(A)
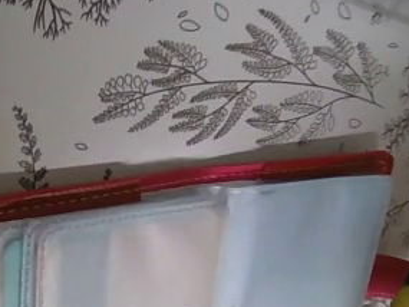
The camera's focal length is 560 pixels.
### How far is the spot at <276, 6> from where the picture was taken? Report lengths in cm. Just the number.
15.7

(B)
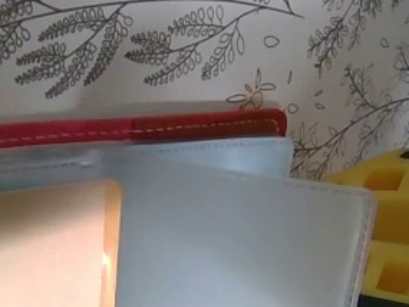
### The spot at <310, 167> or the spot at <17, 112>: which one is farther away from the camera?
spot at <310, 167>

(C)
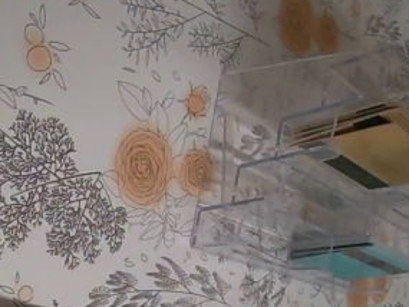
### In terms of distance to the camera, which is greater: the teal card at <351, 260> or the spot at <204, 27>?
teal card at <351, 260>

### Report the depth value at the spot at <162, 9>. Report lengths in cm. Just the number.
30.1

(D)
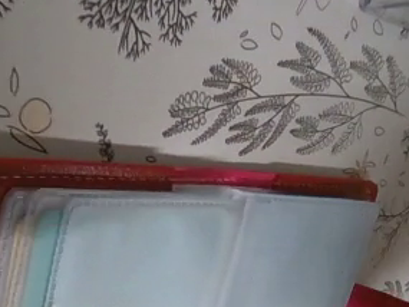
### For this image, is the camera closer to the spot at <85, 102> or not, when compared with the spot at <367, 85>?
yes

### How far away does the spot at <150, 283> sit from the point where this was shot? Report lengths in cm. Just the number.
13.2

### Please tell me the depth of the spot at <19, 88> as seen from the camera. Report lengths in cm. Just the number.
10.8

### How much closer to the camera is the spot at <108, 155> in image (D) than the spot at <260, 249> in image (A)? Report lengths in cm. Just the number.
3.6

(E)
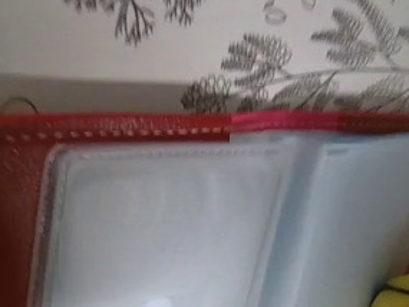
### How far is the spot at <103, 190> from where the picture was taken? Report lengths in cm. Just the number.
9.8

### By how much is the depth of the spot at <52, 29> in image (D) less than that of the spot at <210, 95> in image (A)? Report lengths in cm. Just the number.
4.0

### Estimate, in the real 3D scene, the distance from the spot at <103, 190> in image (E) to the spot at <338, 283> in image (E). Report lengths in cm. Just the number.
8.9

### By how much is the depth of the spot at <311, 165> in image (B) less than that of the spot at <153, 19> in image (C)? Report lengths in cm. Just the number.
10.7

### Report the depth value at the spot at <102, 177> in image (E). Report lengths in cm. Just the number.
9.7

